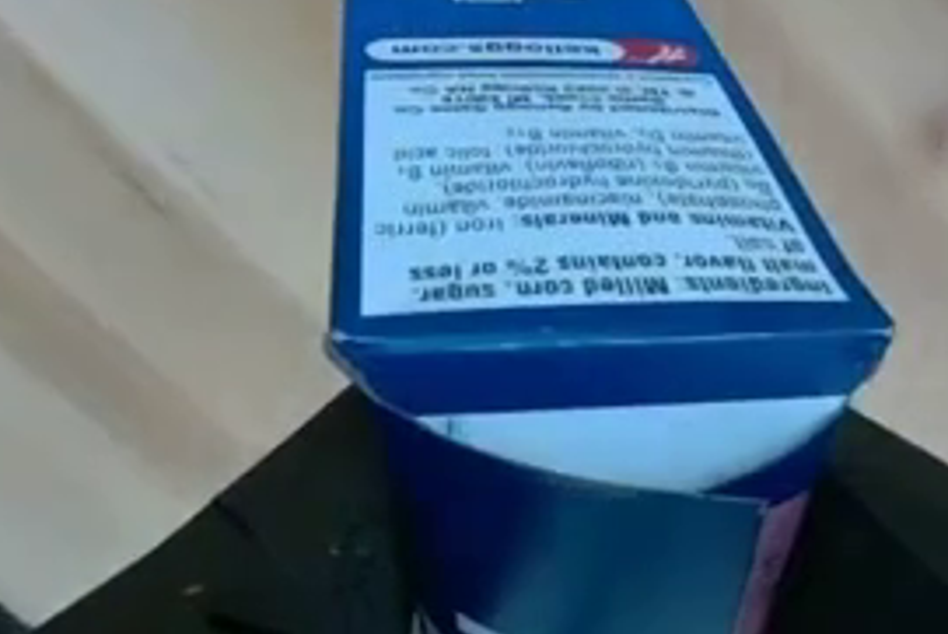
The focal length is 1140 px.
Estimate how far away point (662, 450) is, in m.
0.081
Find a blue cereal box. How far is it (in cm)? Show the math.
Position in the image: (613, 324)
Opposite edges: (355, 376), (865, 376)
Size in the image = 865 - 355 = 510 px
Real size ≈ 3.7 cm
Depth = focal length × real size / size in the image = 1140 × 3.7 / 510 = 8.3 cm
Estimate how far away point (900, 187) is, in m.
0.269
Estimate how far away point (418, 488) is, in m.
0.083
